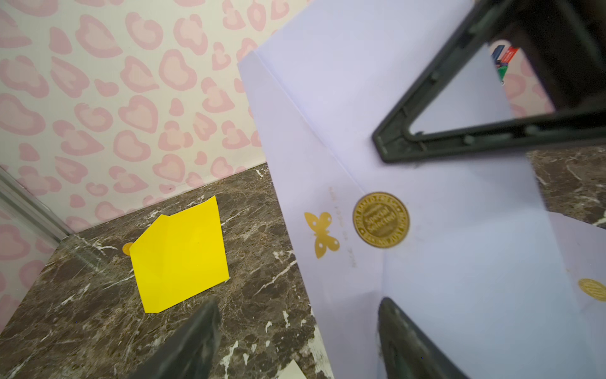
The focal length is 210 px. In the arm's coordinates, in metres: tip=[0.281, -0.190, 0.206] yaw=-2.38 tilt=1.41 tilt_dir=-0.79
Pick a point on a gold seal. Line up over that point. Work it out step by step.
Gold seal: at (382, 220)
Where the gripper would land: below the image
Error right in the image ≈ 0.041 m
Error up in the image ≈ 0.021 m
Image right, in the arm's axes = (cos(yaw), sin(yaw)) = (cos(-2.38), sin(-2.38)) = (-0.724, -0.690)
Image up, in the arm's axes = (-sin(yaw), cos(yaw)) = (0.690, -0.724)
Move = error right * image right + error up * image up = 0.041 * (-0.724, -0.690) + 0.021 * (0.690, -0.724) = (-0.015, -0.043) m
Target = tip + move = (0.281, -0.190) + (-0.015, -0.043) = (0.266, -0.233) m
Length of the move = sqrt((-0.015)^2 + (-0.043)^2) = 0.046 m
Lined up to begin with (within 0.02 m)? 0.046 >= 0.02, so no
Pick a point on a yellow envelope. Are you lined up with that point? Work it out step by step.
Yellow envelope: at (177, 253)
Where the gripper would land: below the image
Error right in the image ≈ -0.247 m
Error up in the image ≈ 0.205 m
Image right, in the arm's axes = (cos(yaw), sin(yaw)) = (cos(-2.38), sin(-2.38)) = (-0.724, -0.690)
Image up, in the arm's axes = (-sin(yaw), cos(yaw)) = (0.690, -0.724)
Move = error right * image right + error up * image up = -0.247 * (-0.724, -0.690) + 0.205 * (0.690, -0.724) = (0.320, 0.022) m
Target = tip + move = (0.281, -0.190) + (0.320, 0.022) = (0.601, -0.168) m
Length of the move = sqrt(0.320^2 + 0.022^2) = 0.321 m
Lined up (within 0.02 m)? 0.321 >= 0.02, so no
